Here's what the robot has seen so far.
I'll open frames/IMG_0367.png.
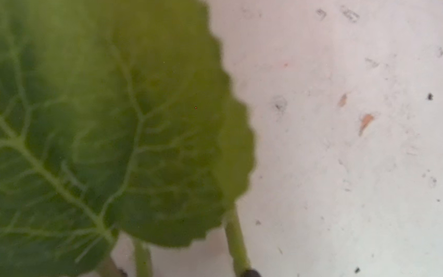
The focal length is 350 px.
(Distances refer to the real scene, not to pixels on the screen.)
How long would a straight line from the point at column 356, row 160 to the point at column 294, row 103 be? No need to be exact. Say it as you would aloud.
three centimetres
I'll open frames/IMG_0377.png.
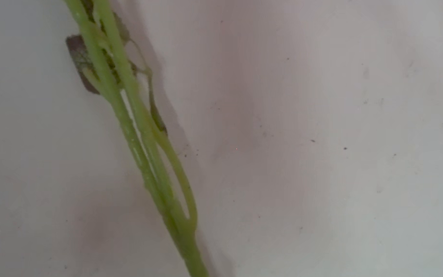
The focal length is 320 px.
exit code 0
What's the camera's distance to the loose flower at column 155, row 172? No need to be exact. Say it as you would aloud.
twelve centimetres
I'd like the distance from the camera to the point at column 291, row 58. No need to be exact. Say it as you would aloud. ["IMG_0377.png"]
sixteen centimetres
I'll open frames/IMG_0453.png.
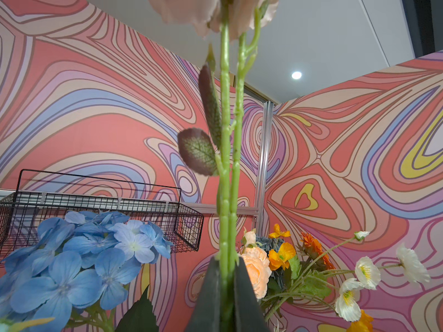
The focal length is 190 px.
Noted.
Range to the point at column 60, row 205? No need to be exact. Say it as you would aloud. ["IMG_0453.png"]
forty-three centimetres
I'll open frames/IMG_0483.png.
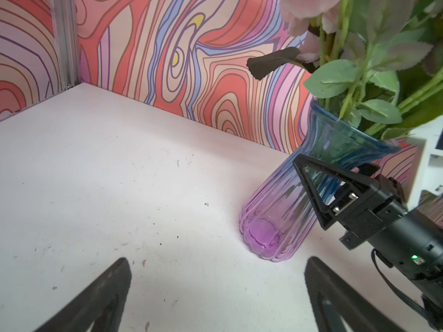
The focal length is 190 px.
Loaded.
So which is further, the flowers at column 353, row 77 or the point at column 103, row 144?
the point at column 103, row 144
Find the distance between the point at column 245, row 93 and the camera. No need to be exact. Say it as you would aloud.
fifty-six centimetres
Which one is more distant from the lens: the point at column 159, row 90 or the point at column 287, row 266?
the point at column 159, row 90
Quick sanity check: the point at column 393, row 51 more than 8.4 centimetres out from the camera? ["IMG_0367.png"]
yes
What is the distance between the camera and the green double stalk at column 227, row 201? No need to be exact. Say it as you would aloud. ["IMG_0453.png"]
eight centimetres
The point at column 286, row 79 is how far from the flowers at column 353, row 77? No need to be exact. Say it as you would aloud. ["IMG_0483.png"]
forty centimetres
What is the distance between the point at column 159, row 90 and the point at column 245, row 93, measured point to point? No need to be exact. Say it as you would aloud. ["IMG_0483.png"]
twenty-six centimetres
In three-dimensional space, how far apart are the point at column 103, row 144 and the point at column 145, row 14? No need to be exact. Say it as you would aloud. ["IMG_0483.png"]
thirty-three centimetres
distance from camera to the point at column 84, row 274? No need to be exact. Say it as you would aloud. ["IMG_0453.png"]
sixteen centimetres
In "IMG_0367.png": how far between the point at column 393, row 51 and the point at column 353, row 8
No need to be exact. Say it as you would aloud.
two centimetres
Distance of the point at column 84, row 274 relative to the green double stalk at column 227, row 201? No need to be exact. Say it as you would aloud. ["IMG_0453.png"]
fifteen centimetres
